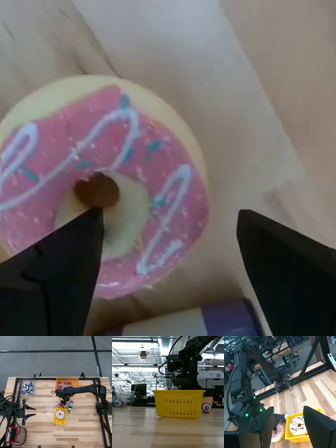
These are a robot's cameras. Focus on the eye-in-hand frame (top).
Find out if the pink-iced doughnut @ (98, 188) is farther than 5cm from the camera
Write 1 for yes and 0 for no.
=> 1
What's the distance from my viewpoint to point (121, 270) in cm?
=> 10.9
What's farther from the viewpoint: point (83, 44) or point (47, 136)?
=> point (83, 44)
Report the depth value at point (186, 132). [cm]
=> 11.1
